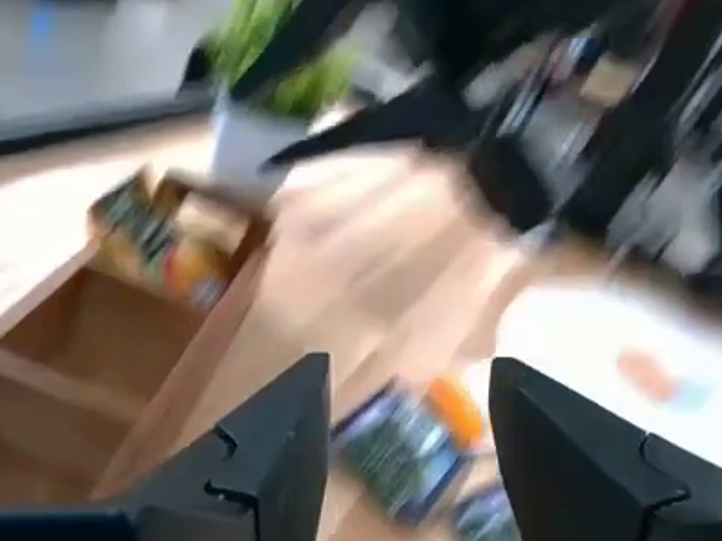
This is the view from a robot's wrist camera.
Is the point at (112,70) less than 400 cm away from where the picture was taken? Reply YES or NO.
YES.
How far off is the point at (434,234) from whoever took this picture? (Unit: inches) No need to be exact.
~22 in.
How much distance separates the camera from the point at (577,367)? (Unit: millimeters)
~456 mm.
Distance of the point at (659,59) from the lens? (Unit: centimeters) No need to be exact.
~57 cm.
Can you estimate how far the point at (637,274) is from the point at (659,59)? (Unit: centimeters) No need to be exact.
~23 cm.
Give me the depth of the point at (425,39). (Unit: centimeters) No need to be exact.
~24 cm.
